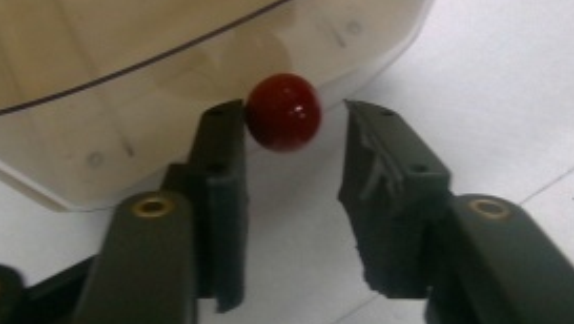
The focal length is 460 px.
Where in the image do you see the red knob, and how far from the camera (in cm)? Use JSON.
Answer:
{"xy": [284, 112], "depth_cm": 9.1}

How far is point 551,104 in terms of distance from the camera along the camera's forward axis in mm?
164

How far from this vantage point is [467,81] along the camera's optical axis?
0.168m

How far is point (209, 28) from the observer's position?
0.155 m

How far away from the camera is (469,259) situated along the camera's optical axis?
0.071 metres

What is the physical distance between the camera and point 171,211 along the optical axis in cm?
7.8

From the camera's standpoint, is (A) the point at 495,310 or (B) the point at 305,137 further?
(B) the point at 305,137

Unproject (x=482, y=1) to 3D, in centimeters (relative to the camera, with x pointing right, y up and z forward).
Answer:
(7.4, 6.1, 18.0)

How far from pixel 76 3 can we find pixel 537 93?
0.538 ft

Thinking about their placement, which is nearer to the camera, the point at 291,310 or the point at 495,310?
the point at 495,310

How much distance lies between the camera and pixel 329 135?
0.525 feet

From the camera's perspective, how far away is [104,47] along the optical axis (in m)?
0.151

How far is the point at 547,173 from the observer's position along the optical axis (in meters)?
0.155

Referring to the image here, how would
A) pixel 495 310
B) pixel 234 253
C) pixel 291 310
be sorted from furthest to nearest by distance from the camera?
pixel 291 310 → pixel 234 253 → pixel 495 310

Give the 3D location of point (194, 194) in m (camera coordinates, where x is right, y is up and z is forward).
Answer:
(-0.017, -0.006, 0.081)

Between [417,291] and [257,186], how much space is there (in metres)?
0.074

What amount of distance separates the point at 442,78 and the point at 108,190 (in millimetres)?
120
